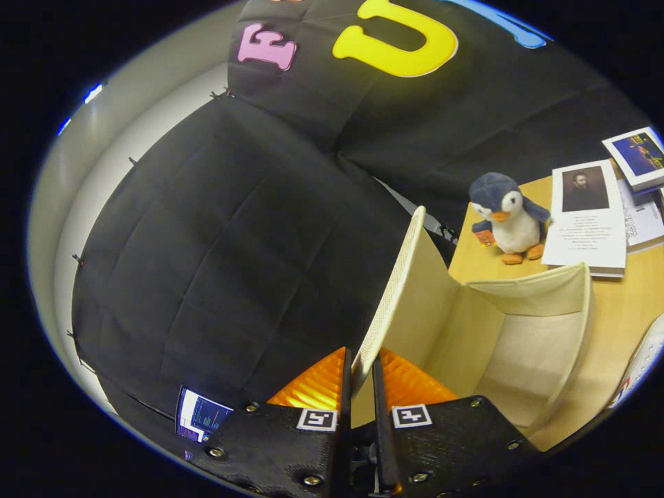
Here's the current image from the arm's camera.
- Give me the range from the camera to the plush penguin at (508, 218).
- 32.0 centimeters
- What is the Euclidean distance between the plush penguin at (508, 218) and the cream storage box at (532, 346)?
- 27.4 centimeters
- Determine whether the spot at pixel (546, 229) or the cream storage box at (532, 346) is closer to the camera.
- The cream storage box at (532, 346)
- Tell me the distance from the camera to the spot at pixel (481, 324).
- 29.2 centimeters
- Estimate the real-world distance between the spot at pixel (546, 229) and the spot at pixel (481, 324).
- 27.5 centimeters
- Compared with the spot at pixel (460, 99), is the spot at pixel (262, 303) farther from the camera? True or false?
- True
